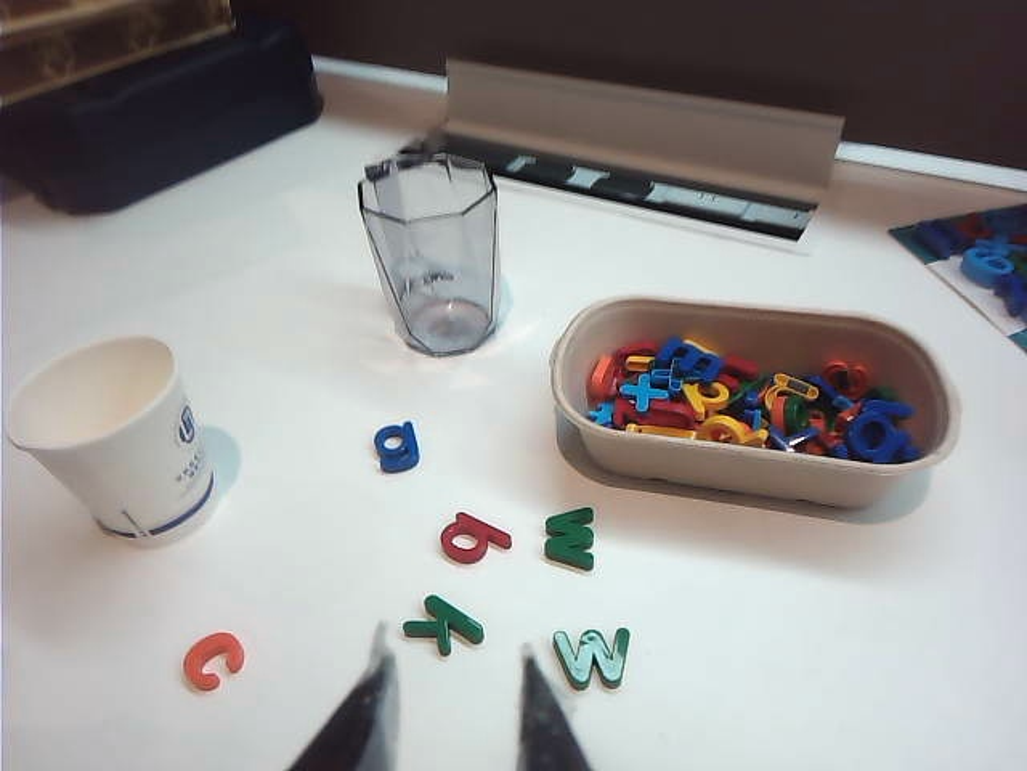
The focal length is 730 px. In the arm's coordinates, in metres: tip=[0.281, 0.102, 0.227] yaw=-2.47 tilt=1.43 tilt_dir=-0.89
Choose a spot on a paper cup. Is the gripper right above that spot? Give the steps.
Paper cup: at (130, 481)
Going straight down, the gripper lands: below the picture
Gap right in the picture ≈ -0.178 m
Gap up in the picture ≈ 0.172 m
Picture right, in the arm's axes = (cos(yaw), sin(yaw)) = (cos(-2.47), sin(-2.47)) = (-0.783, -0.622)
Picture up, in the arm's axes = (-sin(yaw), cos(yaw)) = (0.622, -0.783)
Move = gap right · picture right + gap up · picture up = -0.178 · (-0.783, -0.622) + 0.172 · (0.622, -0.783) = (0.246, -0.024) m
Target = tip + move = (0.281, 0.102) + (0.246, -0.024) = (0.527, 0.078) m
Distance to move = √(0.246² + (-0.024)²) = 0.247 m
Lined up (within 0.02 m)? 0.247 ≥ 0.02, so no
